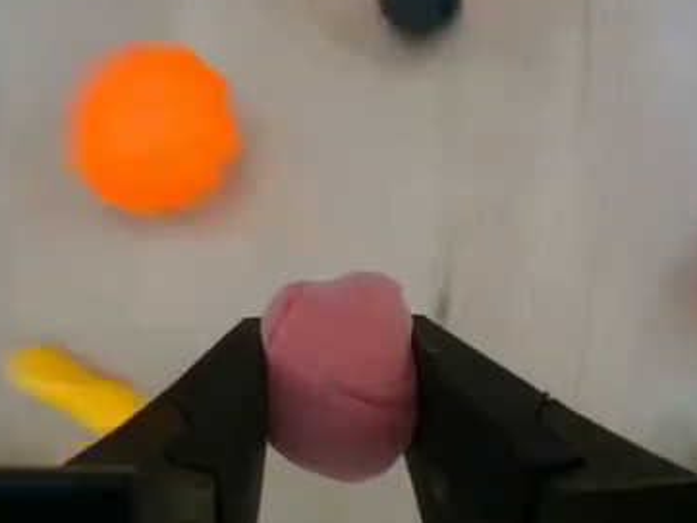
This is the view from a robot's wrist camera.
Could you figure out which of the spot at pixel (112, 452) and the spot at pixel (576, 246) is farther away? spot at pixel (576, 246)
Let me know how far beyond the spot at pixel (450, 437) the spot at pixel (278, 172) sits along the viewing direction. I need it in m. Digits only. 0.130
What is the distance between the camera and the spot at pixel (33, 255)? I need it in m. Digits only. 0.197
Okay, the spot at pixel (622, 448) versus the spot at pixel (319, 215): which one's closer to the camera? spot at pixel (622, 448)
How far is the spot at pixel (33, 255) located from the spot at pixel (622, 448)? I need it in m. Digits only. 0.188
